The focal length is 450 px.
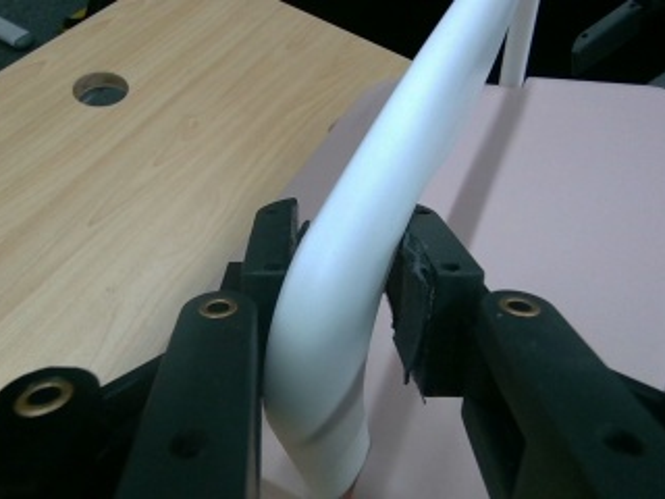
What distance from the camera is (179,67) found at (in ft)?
1.492

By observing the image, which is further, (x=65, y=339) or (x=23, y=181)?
(x=23, y=181)

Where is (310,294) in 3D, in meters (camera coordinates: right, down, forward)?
(-0.004, 0.008, 0.084)

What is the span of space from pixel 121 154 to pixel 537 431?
0.400 m

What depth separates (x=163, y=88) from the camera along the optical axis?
435 millimetres

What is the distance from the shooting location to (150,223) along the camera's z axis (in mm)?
351

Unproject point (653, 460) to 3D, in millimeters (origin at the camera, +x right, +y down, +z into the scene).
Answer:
(35, 23, 50)

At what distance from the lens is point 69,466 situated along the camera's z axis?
0.053 metres

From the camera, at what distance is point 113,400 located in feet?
0.214

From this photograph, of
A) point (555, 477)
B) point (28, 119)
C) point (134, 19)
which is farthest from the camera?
point (134, 19)

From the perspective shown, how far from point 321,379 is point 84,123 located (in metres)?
0.402

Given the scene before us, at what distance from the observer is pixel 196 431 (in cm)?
5.2

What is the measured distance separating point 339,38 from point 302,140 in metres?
0.177

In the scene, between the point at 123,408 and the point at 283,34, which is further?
the point at 283,34

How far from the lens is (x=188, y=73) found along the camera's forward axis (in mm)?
452

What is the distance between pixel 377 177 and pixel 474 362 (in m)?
0.040

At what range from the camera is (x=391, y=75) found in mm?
511

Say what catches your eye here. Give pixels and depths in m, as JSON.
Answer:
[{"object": "handle", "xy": [362, 231], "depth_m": 0.088}]
